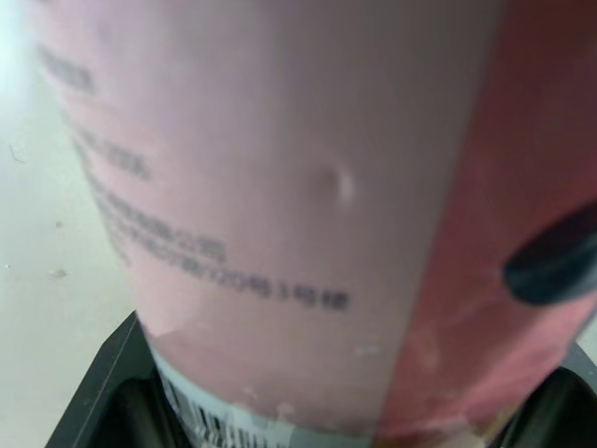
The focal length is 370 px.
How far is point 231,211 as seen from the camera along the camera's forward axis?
4.8cm

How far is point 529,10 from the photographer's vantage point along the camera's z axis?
4.0 cm

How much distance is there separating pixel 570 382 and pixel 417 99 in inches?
2.12

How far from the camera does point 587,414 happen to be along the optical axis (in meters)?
0.058

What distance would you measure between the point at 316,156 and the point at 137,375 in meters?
0.047

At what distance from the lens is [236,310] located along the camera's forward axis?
0.052 m

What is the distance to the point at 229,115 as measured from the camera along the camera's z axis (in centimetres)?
4.4

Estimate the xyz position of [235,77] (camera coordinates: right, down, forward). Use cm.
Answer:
(-0.7, -1.7, 4.3)

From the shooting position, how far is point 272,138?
0.044 metres

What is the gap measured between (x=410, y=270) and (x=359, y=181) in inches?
0.56

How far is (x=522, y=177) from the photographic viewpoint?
0.155 feet

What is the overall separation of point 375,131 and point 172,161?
0.086 feet

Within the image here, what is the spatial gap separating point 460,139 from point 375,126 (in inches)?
0.42

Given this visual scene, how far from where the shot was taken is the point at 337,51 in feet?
0.133

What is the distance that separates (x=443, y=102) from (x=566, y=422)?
0.190 ft

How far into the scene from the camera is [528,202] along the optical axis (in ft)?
0.160

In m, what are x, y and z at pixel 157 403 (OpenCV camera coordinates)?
(-0.024, 0.031, 0.064)

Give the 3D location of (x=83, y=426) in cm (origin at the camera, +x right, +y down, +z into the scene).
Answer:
(-3.2, 3.1, 5.6)
